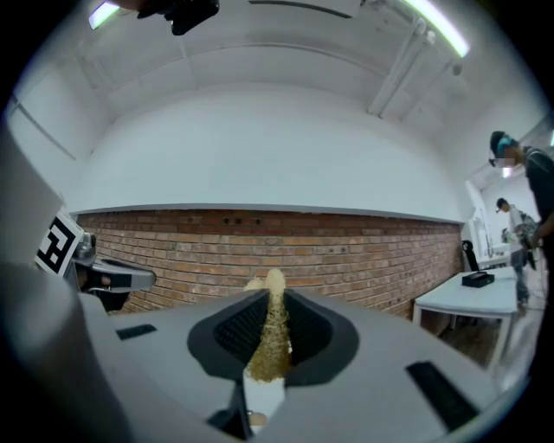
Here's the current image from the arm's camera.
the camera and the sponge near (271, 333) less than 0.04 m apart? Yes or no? no
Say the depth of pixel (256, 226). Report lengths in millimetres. 762 mm
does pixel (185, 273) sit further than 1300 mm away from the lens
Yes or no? no
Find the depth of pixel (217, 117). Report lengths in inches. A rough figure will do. 33 in
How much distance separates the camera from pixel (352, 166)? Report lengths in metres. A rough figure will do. 0.80 m
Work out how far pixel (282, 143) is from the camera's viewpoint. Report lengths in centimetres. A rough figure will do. 80 cm
